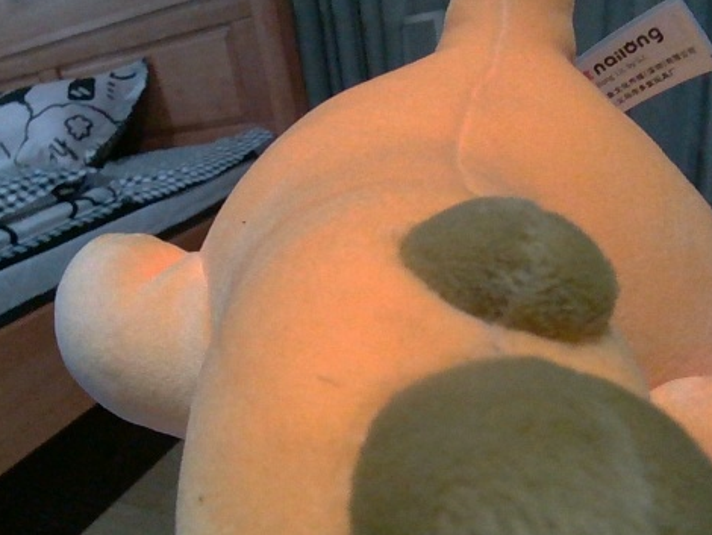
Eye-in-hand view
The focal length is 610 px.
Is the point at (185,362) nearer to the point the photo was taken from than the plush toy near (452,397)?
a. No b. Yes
a. No

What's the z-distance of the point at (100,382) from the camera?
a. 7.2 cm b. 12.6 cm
b. 12.6 cm

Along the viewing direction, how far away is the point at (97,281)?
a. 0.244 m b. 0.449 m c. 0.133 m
c. 0.133 m

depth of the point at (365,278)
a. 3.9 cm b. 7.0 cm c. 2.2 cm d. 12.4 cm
b. 7.0 cm

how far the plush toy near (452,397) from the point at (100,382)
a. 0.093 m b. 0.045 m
a. 0.093 m

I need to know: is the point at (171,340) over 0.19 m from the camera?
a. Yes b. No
b. No

